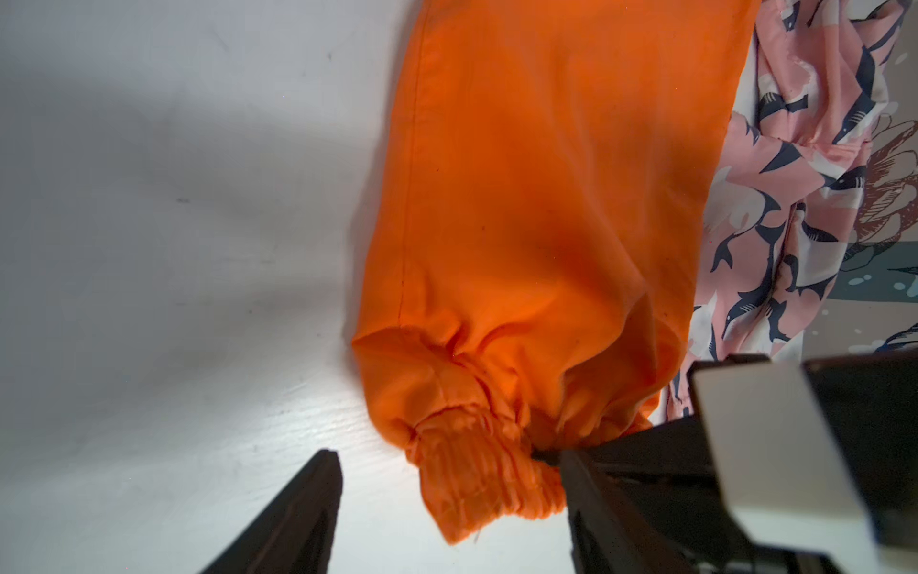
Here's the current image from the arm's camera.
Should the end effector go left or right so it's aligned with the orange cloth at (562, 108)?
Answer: right
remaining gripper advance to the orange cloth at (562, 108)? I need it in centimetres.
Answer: roughly 14.4 cm
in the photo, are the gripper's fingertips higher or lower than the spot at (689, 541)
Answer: higher
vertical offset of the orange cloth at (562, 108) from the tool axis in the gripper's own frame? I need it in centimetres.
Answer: up: 8.7 cm
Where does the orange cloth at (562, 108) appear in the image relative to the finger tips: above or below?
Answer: above
